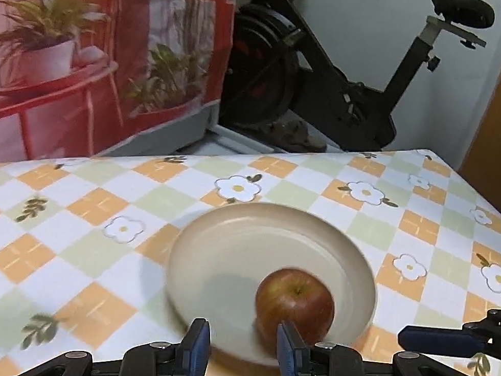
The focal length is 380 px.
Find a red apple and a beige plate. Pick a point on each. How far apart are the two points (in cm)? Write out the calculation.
Red apple: at (293, 295), depth ≈ 28.2 cm
Beige plate: at (222, 256), depth ≈ 37.5 cm
Offset across the image ≈ 6.3 cm
Depth offset = 37.5 - 28.2 = 9.3 cm
Total distance = √(offset across the image² + depth offset²) = √(6.3² + 9.3²) = 11.2 cm
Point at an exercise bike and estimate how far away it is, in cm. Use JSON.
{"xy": [268, 80], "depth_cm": 133.8}
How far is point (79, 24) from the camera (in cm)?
72.5
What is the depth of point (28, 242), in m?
0.359
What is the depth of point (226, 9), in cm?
111.9
